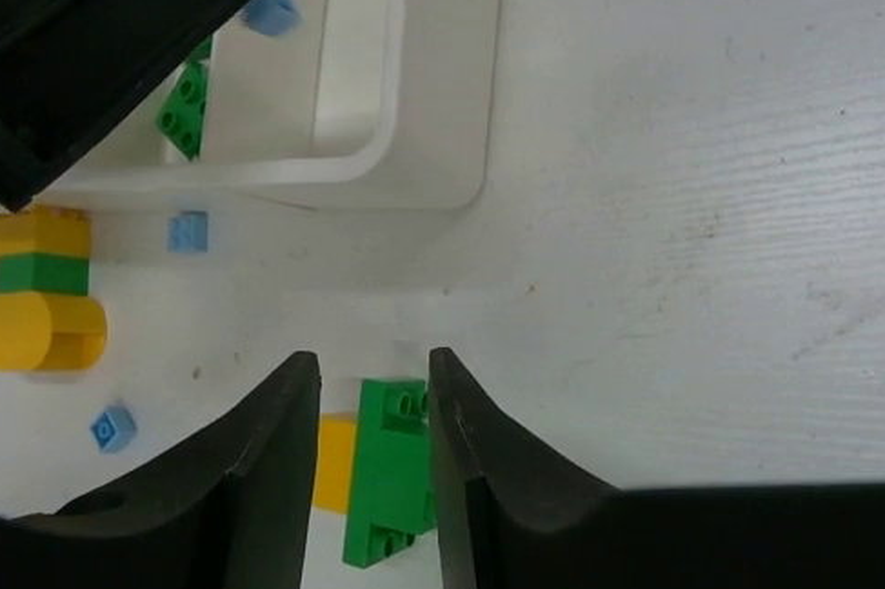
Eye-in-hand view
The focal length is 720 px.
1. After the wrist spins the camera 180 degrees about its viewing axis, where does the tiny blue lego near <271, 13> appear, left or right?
right
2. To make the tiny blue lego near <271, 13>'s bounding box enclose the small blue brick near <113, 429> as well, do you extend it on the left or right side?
left
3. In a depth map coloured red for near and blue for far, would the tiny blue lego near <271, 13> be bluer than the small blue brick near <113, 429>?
no
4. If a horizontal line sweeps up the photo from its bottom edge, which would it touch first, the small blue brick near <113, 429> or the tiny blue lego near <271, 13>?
the small blue brick
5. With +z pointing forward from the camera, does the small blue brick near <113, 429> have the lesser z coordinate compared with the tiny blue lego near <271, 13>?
no
